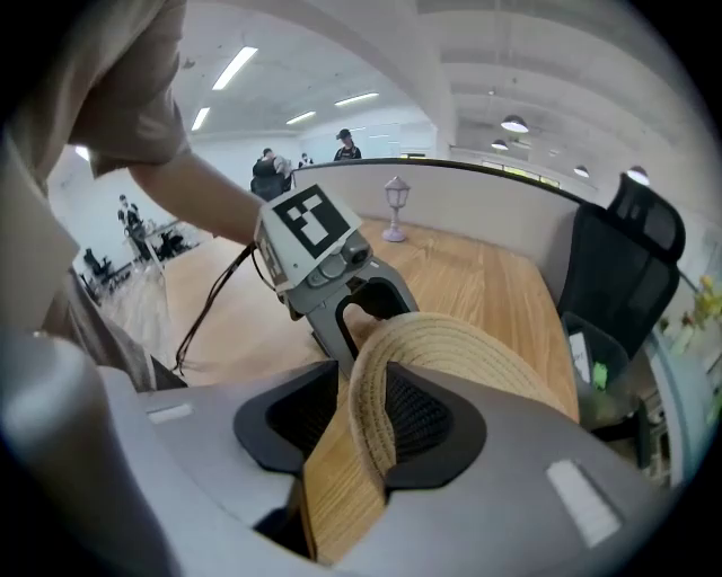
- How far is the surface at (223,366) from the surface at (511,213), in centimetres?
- 86.8 centimetres
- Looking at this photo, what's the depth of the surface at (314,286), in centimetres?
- 15.3 centimetres
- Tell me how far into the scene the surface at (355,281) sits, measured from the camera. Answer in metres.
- 0.187 metres
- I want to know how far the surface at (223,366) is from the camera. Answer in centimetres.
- 21.0 centimetres
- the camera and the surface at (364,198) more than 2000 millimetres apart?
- No
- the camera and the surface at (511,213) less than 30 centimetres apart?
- No
